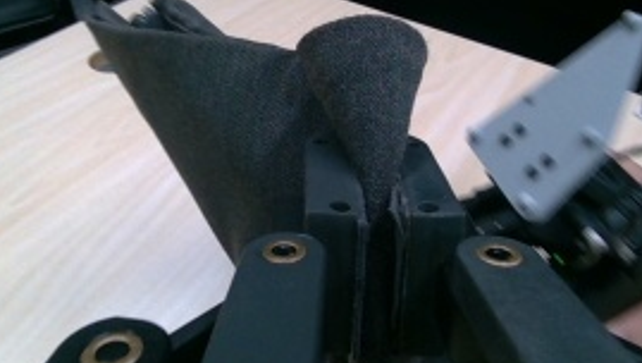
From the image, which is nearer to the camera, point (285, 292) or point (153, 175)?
point (285, 292)

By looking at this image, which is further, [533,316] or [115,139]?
[115,139]

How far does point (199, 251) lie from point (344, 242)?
0.27 m

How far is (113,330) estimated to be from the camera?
6.3cm

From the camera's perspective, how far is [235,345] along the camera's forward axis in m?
0.06

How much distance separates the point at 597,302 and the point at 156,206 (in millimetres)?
270

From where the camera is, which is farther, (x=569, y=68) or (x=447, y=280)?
(x=569, y=68)

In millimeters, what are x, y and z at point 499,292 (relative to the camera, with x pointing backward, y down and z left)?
(-66, 14, -23)

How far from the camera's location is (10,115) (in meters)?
0.42

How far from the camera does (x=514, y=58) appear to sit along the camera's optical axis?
523mm

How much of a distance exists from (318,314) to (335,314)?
26 mm

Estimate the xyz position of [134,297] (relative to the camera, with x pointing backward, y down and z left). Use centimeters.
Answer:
(-30.7, 6.7, 10.9)

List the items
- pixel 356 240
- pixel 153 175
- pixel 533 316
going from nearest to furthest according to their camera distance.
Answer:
pixel 533 316, pixel 356 240, pixel 153 175

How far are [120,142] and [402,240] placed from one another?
0.36 meters

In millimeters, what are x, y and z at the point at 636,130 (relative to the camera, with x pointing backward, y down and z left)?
(-457, -46, -281)

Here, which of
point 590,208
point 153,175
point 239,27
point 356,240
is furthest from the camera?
point 239,27

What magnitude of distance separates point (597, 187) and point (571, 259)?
1.37 inches

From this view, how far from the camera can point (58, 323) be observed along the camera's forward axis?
0.961 feet

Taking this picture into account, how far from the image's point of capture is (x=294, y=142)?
0.12 meters

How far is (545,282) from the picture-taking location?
0.07 metres

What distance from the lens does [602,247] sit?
19.4 centimetres

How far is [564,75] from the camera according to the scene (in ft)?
0.68

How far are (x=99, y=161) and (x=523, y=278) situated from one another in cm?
37.1
